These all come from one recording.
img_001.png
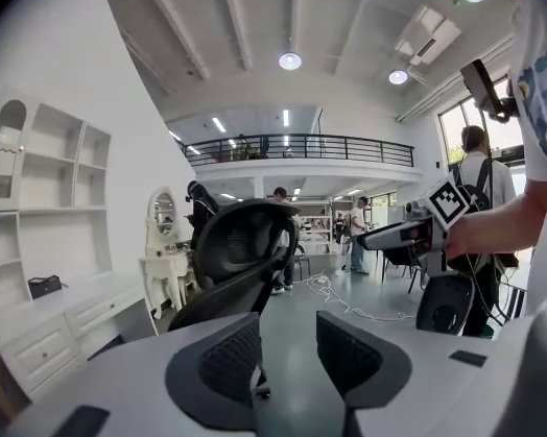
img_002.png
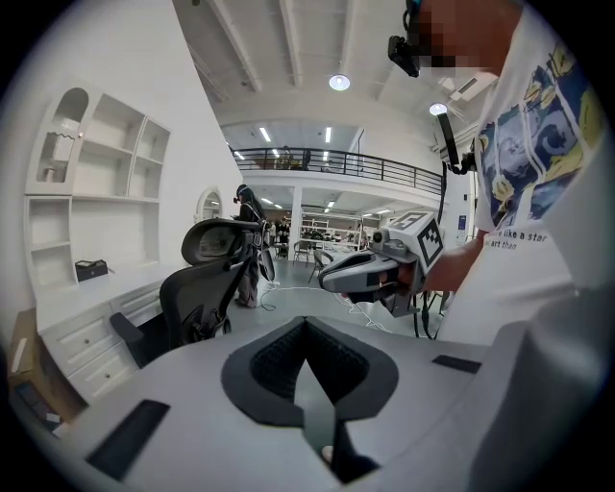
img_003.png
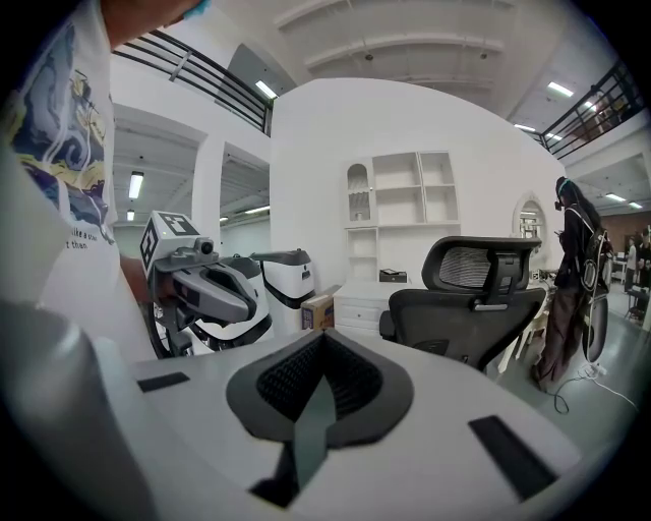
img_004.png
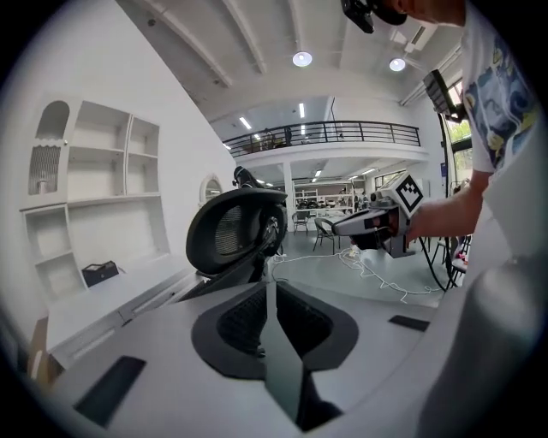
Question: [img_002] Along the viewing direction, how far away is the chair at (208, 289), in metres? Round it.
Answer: 0.5 m.

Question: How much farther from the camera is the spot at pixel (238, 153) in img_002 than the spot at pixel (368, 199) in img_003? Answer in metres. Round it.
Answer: 3.6 m.

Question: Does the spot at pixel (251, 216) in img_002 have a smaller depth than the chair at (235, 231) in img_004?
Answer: Nope.

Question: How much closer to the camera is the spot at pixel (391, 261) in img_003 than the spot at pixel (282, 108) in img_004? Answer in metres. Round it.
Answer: 3.3 m.

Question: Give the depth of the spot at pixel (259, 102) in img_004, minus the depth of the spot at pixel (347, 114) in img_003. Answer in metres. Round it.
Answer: 2.8 m.

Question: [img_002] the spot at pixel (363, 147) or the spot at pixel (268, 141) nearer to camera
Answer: The spot at pixel (363, 147).

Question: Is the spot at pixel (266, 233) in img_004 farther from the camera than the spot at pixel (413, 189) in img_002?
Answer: Nope.

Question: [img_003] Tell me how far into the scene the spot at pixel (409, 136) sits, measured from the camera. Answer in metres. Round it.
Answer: 1.2 m.

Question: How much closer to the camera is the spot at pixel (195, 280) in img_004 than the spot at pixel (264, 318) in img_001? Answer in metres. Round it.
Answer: 0.8 m.

